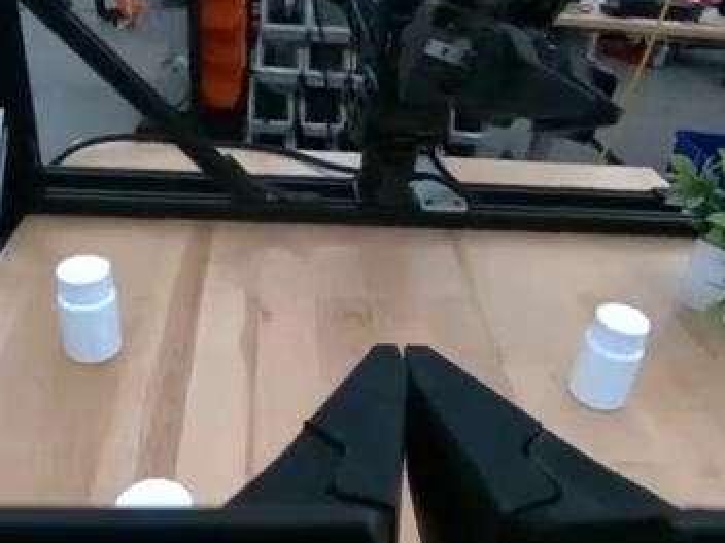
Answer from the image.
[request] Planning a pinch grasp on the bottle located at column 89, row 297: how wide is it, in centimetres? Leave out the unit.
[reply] 3.8
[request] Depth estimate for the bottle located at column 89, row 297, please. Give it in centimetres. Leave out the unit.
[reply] 45.0
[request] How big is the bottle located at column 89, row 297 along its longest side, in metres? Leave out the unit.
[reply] 0.078
